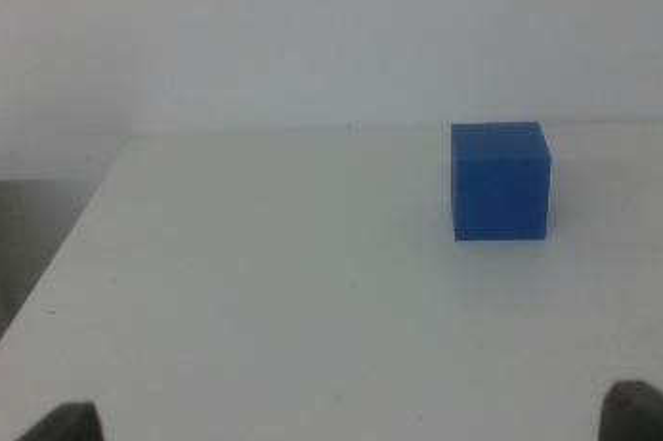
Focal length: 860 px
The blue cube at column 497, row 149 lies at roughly 45.9 centimetres from the camera.
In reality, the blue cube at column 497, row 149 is 5.1 centimetres wide.
